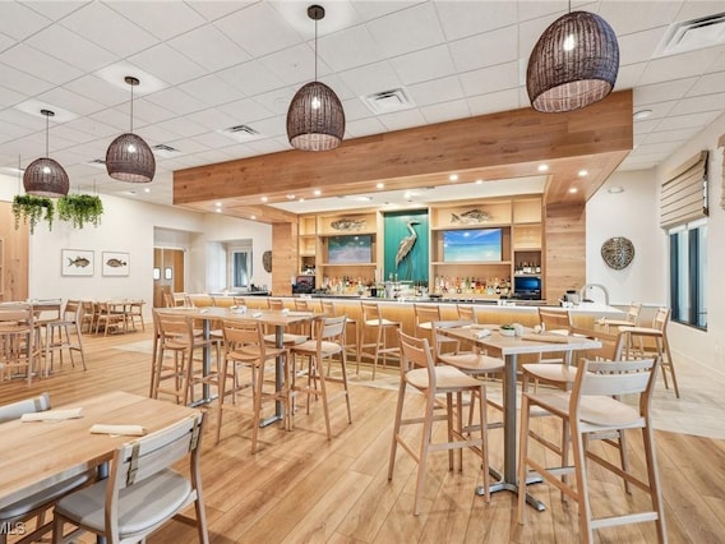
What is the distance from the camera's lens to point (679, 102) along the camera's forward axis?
4529 millimetres

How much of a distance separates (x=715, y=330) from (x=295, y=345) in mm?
5572

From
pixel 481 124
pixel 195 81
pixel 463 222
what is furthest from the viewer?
pixel 463 222

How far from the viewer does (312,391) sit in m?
3.34

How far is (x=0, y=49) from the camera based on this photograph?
3.21m

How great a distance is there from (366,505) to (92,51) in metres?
4.19

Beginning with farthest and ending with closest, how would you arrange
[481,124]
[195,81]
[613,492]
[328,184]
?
[328,184], [481,124], [195,81], [613,492]

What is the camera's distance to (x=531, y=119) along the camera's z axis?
14.3 ft

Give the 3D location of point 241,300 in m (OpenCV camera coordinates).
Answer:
(-2.30, 0.54, 7.26)

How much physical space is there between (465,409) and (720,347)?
379 cm

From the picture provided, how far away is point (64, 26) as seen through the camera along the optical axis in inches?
116

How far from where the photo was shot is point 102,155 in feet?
20.2

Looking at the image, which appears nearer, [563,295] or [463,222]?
[563,295]

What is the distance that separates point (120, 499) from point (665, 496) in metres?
3.12

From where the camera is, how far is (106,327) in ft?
27.4

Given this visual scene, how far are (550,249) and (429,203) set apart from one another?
8.46ft

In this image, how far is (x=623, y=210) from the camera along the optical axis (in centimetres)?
754

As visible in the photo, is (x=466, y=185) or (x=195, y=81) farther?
(x=466, y=185)

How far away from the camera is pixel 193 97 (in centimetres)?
413

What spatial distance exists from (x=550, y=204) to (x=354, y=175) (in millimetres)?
3727

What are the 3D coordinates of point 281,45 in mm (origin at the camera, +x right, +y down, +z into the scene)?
(-683, -1899, 3215)

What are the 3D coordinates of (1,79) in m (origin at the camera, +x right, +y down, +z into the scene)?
(-3.62, -1.93, 3.73)

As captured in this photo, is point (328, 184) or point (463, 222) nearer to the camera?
point (328, 184)
